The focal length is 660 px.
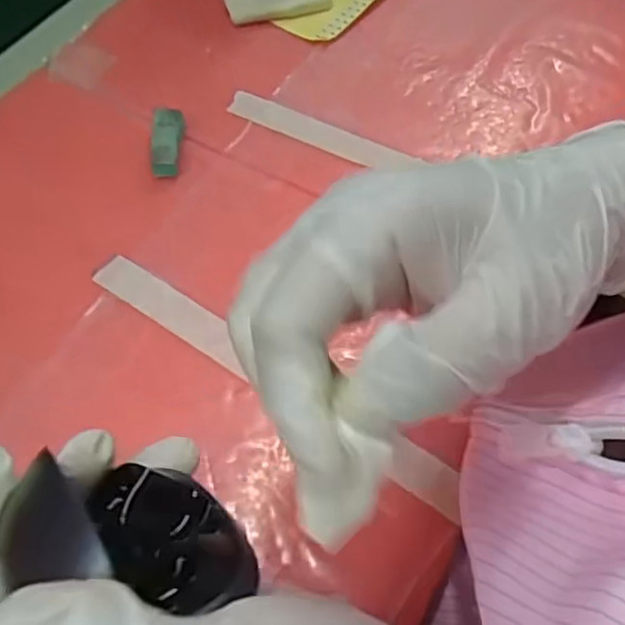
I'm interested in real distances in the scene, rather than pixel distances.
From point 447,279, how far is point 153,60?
323 millimetres

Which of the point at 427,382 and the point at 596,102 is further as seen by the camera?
the point at 596,102

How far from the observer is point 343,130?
1.252 feet

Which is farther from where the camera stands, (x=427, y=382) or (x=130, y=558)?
(x=130, y=558)

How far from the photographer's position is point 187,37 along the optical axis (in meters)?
0.422

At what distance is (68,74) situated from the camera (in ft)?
1.317

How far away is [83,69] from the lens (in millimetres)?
407

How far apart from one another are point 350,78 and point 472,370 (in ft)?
0.988

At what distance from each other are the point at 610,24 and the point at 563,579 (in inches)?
16.02

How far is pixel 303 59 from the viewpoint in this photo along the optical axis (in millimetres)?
409

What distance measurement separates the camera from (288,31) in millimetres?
430

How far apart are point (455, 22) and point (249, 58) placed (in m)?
0.139

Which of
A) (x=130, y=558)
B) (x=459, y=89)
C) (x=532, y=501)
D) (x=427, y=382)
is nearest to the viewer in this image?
(x=427, y=382)

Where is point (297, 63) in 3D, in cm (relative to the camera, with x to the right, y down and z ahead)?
(-0.9, -15.4, 40.7)

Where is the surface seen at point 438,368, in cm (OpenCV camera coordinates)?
(2.8, 1.2, 14.5)

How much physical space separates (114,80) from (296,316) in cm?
31.1

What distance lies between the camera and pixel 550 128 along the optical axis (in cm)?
38.9

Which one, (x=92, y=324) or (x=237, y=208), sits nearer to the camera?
(x=92, y=324)

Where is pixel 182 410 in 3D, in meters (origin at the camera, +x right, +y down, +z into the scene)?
(-0.059, 0.044, 0.295)

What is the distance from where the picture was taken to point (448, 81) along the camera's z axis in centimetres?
40.6

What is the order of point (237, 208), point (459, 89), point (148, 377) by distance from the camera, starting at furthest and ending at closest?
point (459, 89) → point (237, 208) → point (148, 377)

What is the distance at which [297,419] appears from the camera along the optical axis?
0.501 ft

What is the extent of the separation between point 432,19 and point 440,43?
0.023 meters
